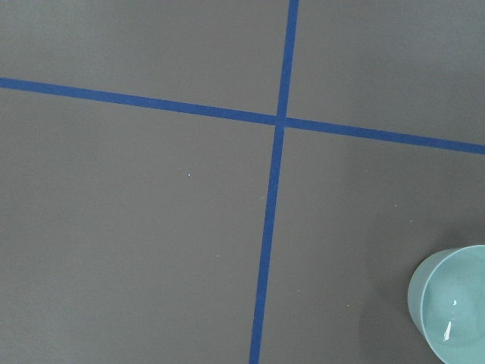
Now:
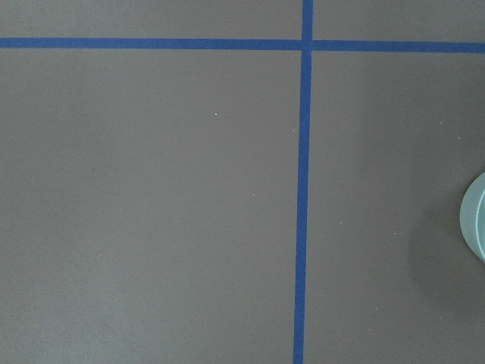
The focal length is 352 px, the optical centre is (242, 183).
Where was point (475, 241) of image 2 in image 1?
[419, 319]
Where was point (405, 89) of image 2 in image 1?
[366, 171]
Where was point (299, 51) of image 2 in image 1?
[273, 126]
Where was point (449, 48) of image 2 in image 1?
[407, 139]
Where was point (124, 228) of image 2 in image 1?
[83, 278]
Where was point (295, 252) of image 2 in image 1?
[252, 317]
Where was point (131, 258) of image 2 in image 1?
[86, 309]
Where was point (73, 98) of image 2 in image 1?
[48, 143]
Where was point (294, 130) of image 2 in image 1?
[262, 198]
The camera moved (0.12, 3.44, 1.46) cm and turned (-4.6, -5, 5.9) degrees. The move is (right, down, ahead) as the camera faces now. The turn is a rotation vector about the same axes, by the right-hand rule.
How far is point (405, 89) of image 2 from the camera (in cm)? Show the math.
In image 1: (366, 171)
Lens distortion: small
Corrected for the turn = (366, 171) rotated by (4.6, 5, -5.9) degrees = (399, 127)
Shift in y = 127 − 89 = 38 px
Pixels from centre = 127 − 183 = -56 px
Depth = (focal length × move down − pixels from centre × move ahead) / shift = (352 × 3.44 − (-56) × 1.46) / 38 = (1210.88 − (-81.76)) / 38 = 1292.64 / 38 = 34.0 cm
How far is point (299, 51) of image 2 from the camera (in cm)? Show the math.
In image 1: (273, 126)
Lens distortion: small
Corrected for the turn = (273, 126) rotated by (4.6, 5, -5.9) degrees = (297, 91)
Shift in y = 91 − 51 = 40 px
Pixels from centre = 91 − 183 = -92 px
Depth = (focal length × move down − pixels from centre × move ahead) / shift = (352 × 3.44 − (-92) × 1.46) / 40 = (1210.88 − (-134.32)) / 40 = 1345.2 / 40 = 33.6 cm
